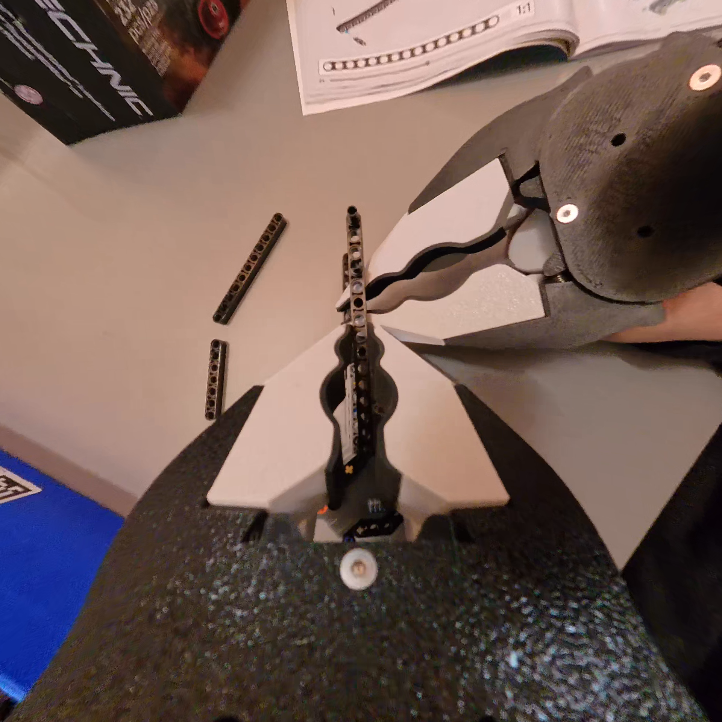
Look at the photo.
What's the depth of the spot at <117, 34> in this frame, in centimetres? 17.1 cm
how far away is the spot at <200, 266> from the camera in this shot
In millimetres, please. 218 mm
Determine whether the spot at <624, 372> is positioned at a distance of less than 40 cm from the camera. yes
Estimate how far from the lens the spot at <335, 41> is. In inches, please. 8.7 in
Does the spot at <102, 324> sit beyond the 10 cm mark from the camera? yes
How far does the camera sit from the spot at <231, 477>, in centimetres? 6.9 cm
